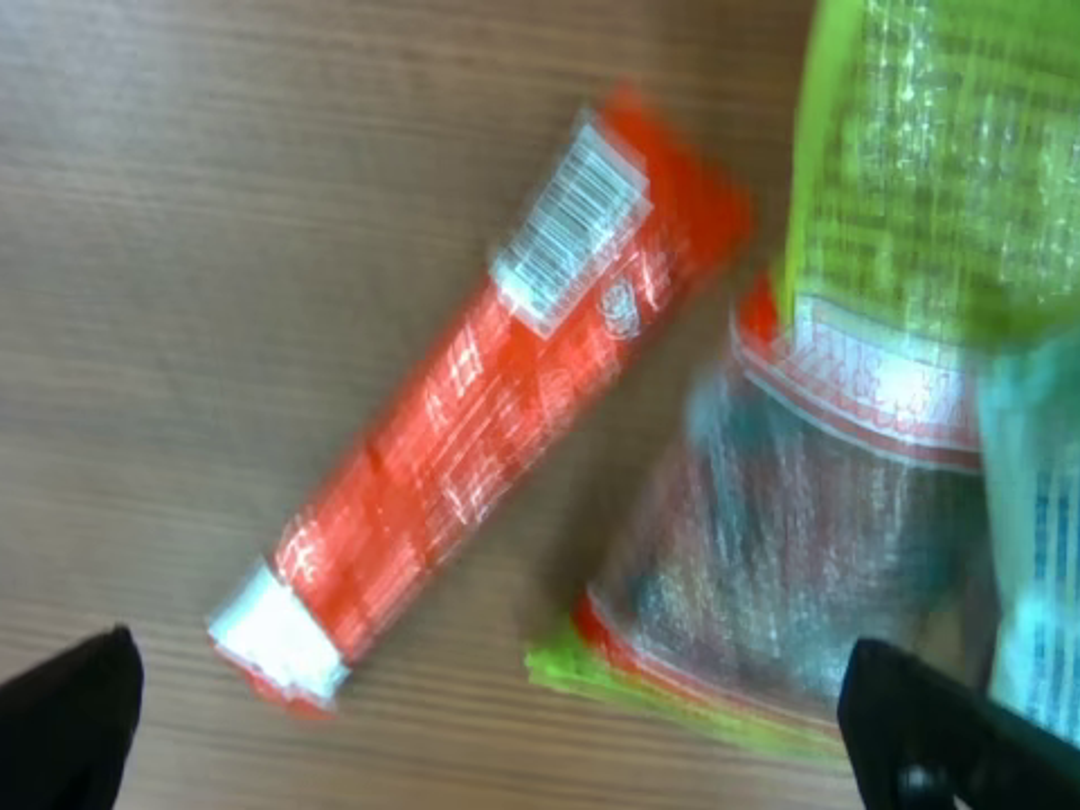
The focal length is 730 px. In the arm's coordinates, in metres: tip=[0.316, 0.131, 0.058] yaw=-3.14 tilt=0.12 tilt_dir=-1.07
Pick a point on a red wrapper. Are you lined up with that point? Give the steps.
Red wrapper: pixel (640, 221)
Spot straight below the gripper: (509, 472)
Error right in the picture: about 0.024 m
Error up in the picture: about 0.052 m
Picture right, in the arm's axes = (cos(yaw), sin(yaw)) = (cos(-3.14), sin(-3.14)) = (-1.000, -0.002)
Picture up, in the arm's axes = (-sin(yaw), cos(yaw)) = (0.002, -1.000)
Move = error right * picture right + error up * picture up = 0.024 * (-1.000, -0.002) + 0.052 * (0.002, -1.000) = (-0.024, -0.052) m
Target = tip + move = (0.316, 0.131) + (-0.024, -0.052) = (0.292, 0.079) m
Length of the move = sqrt((-0.024)^2 + (-0.052)^2) = 0.057 m
Lined up (within 0.02 m)? 0.057 >= 0.02, so no
